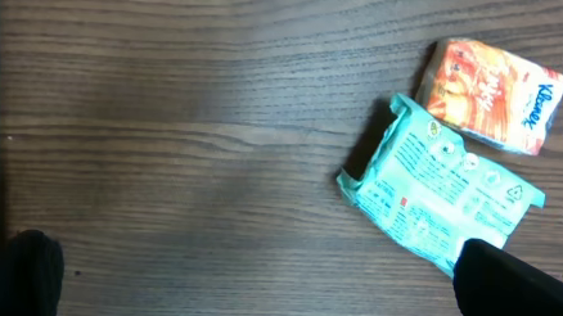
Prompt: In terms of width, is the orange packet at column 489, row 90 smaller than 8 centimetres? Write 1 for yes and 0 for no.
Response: 1

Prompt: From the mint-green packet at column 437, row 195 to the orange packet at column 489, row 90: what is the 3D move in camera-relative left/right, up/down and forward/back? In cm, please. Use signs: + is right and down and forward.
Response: 3.0, -6.3, -0.1

